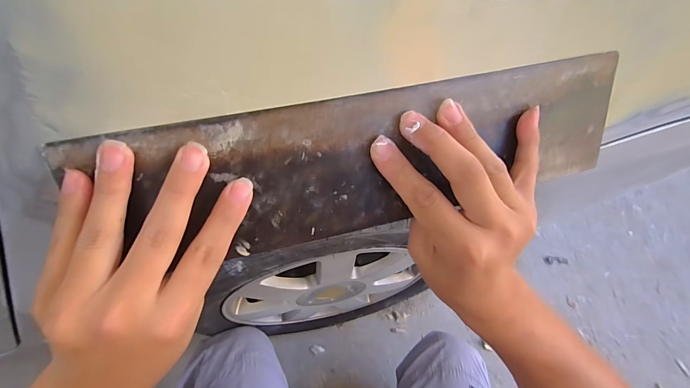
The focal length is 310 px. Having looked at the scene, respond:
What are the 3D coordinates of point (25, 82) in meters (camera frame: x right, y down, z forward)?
(-0.141, -0.049, 0.137)

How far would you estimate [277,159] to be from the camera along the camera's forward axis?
187 mm

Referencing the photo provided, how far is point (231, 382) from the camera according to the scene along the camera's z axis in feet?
1.752

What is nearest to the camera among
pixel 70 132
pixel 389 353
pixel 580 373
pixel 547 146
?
pixel 70 132

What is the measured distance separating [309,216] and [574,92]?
210 millimetres

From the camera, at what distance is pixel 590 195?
1.041m

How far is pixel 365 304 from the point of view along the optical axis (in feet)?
2.559

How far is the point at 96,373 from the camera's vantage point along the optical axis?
17.2cm

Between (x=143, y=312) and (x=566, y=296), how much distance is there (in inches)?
44.16

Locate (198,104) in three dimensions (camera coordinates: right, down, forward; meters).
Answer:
(-0.078, -0.048, 0.165)

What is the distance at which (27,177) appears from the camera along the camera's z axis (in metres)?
0.175

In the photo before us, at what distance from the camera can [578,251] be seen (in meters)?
1.011

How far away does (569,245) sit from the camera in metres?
1.015

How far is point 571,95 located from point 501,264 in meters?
0.134

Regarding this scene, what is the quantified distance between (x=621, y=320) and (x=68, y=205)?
1258 mm

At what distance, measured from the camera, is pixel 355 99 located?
185 millimetres

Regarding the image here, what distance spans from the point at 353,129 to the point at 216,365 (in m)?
0.559

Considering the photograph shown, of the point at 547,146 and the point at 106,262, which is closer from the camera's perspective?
the point at 106,262

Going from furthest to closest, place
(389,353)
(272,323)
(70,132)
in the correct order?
(389,353)
(272,323)
(70,132)

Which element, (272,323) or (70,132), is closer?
(70,132)

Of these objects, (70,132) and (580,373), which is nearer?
(70,132)

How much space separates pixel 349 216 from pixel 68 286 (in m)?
0.154

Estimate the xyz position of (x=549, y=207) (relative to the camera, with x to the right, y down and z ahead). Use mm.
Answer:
(686, 46, 1043)
